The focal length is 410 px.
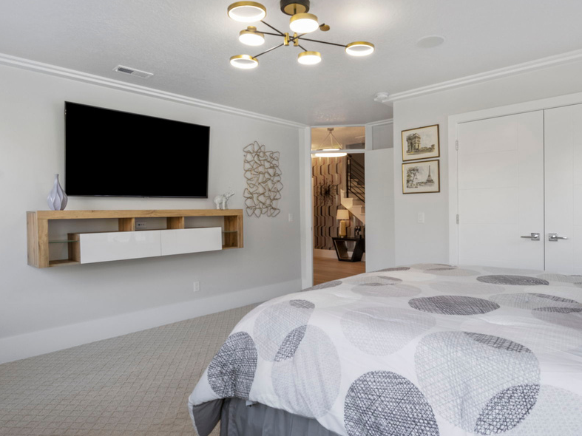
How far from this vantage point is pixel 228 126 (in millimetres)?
4794

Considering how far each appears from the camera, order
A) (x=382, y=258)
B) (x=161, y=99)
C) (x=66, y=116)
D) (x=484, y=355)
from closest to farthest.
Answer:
(x=484, y=355) < (x=66, y=116) < (x=161, y=99) < (x=382, y=258)

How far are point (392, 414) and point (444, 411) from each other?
0.16m

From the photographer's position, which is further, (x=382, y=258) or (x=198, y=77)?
(x=382, y=258)

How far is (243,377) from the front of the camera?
1.64 meters

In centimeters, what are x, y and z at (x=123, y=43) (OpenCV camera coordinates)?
(-119, -124, 292)

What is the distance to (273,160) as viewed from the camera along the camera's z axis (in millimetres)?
5310

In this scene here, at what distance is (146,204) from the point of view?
13.4ft

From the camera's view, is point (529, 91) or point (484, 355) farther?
point (529, 91)

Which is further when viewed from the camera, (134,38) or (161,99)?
(161,99)

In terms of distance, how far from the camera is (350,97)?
4.25 metres

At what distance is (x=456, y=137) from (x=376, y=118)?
5.25ft

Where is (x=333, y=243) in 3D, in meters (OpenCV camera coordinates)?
(1.00, 0.59, 9.37)

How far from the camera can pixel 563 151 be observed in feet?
10.3

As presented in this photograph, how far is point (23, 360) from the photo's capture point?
10.8 feet

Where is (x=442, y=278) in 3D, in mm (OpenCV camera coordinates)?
(833, 330, 2194)

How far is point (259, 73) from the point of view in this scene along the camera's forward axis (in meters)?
3.52

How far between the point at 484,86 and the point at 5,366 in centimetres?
454

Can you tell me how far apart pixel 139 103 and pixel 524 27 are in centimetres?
335

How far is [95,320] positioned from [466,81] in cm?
399

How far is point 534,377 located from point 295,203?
15.3 feet

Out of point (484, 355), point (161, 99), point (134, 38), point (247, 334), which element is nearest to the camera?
point (484, 355)

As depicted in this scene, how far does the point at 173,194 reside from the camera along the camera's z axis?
4225mm
